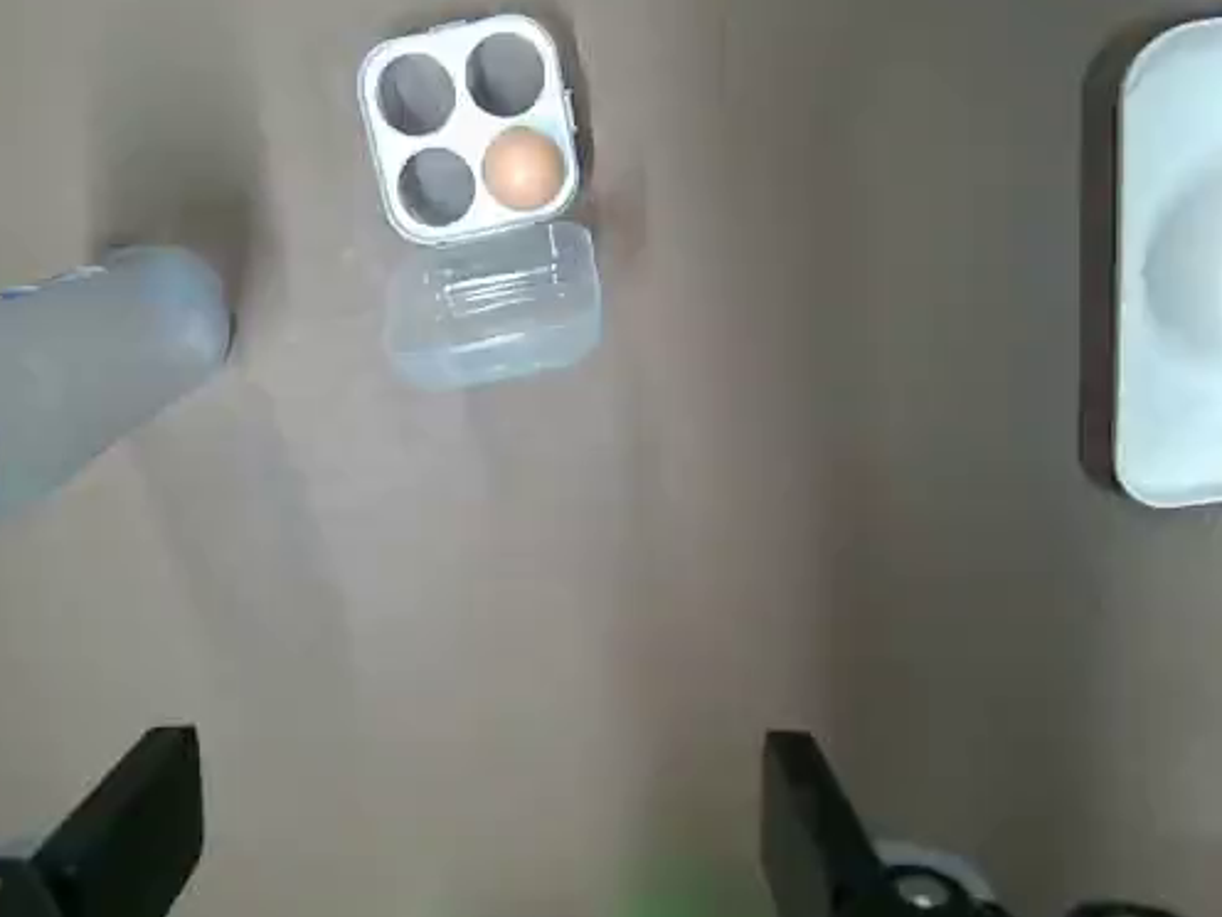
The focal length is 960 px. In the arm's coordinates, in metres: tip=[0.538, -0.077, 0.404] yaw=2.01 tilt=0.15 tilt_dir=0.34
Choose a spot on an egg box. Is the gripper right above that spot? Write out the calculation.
Egg box: at (444, 89)
Spot straight below the gripper: (547, 330)
Error right in the picture ≈ -0.053 m
Error up in the picture ≈ 0.130 m
Picture right, in the arm's axes = (cos(yaw), sin(yaw)) = (cos(2.01), sin(2.01)) = (-0.425, 0.905)
Picture up, in the arm's axes = (-sin(yaw), cos(yaw)) = (-0.905, -0.425)
Move = error right × picture right + error up × picture up = -0.053 × (-0.425, 0.905) + 0.130 × (-0.905, -0.425) = (-0.095, -0.103) m
Target = tip + move = (0.538, -0.077) + (-0.095, -0.103) = (0.443, -0.180) m
Length of the move = √((-0.095)² + (-0.103)²) = 0.140 m
Lined up (within 0.02 m)? 0.140 ≥ 0.02, so no
